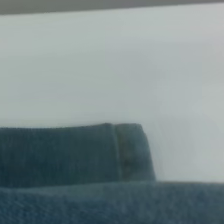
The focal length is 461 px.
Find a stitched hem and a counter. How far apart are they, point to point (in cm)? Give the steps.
Stitched hem: at (129, 152), depth ~ 27.1 cm
Counter: at (117, 63), depth ~ 30.3 cm
Gap across the image ~ 5.8 cm
Depth gap = 30.3 - 27.1 = 3.2 cm
Straight-line distance = sqrt(gap across the image**2 + depth gap**2) = sqrt(5.8**2 + 3.2**2) = 6.6 cm
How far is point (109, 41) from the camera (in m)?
0.312
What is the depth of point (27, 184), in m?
0.269
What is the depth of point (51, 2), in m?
0.384
